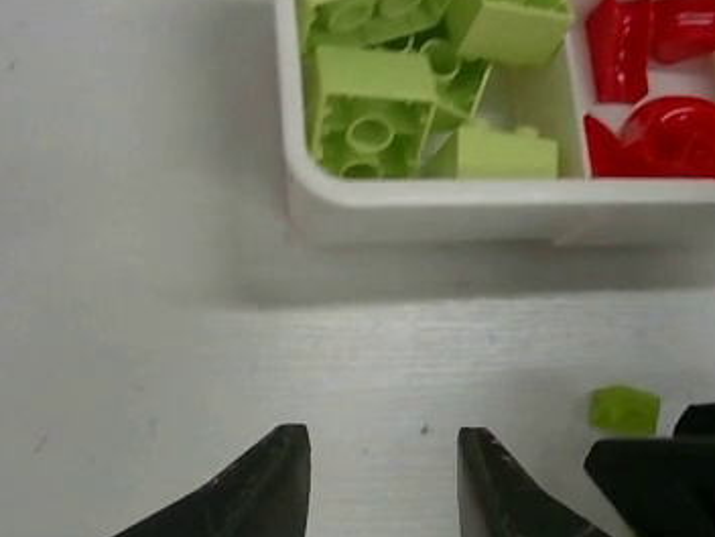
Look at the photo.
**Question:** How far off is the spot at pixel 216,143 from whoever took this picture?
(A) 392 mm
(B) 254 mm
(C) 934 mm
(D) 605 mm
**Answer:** B

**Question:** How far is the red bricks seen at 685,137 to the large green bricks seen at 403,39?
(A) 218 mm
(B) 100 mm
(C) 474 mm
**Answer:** B

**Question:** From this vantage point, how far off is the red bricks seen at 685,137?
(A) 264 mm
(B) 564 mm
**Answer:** A

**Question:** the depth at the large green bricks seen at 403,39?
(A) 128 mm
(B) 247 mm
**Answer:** B

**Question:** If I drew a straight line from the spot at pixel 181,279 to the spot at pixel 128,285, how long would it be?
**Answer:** 15 mm

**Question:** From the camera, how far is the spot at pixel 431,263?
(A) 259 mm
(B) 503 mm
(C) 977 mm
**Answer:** A

